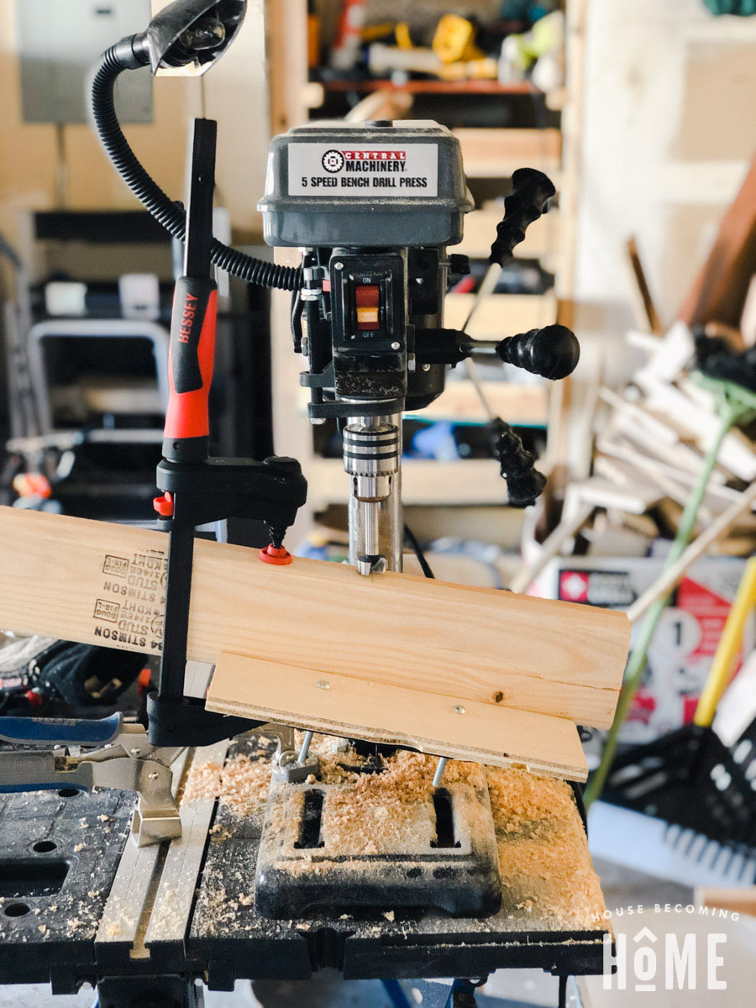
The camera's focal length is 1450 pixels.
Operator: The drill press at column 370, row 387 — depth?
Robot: Roughly 107.3 cm.
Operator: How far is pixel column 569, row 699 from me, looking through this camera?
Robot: Depth: 112.5 cm.
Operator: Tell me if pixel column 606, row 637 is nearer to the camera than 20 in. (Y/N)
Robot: N
